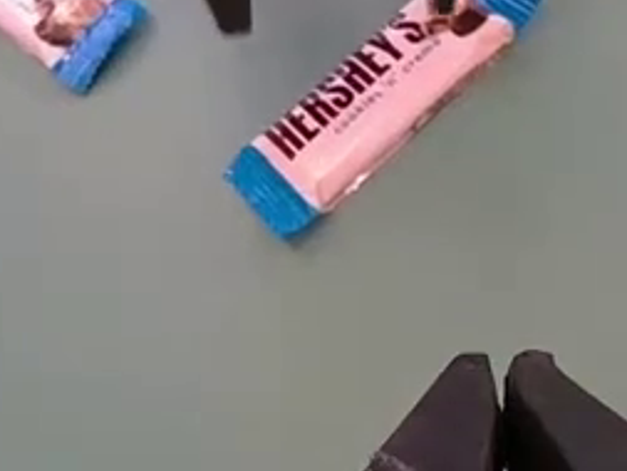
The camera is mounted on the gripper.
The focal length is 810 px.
(1) Could you estimate how far the slim blue-and-white candy bar at pixel <377, 90> is from the camera?
A. 0.141 m
B. 0.338 m
C. 0.219 m
D. 0.522 m
Solution: C.
(2) Could you estimate how far pixel <130, 462> is from the camera?
A. 0.111 m
B. 0.214 m
Solution: B.
(3) Could you estimate how far pixel <368, 38> is from the camera?
A. 1.910 m
B. 0.958 m
C. 0.481 m
D. 0.241 m
Solution: D.
(4) Could you estimate how far pixel <462, 16> is from the camera?
A. 0.068 m
B. 0.122 m
C. 0.394 m
D. 0.219 m
Solution: D.
(5) Could you estimate how far pixel <204, 28> is from the camera?
A. 0.174 m
B. 0.403 m
C. 0.264 m
D. 0.114 m
Solution: C.
(6) Could you estimate how far pixel <620, 26> is from the camera?
A. 0.074 m
B. 0.105 m
C. 0.150 m
D. 0.213 m
Solution: D.
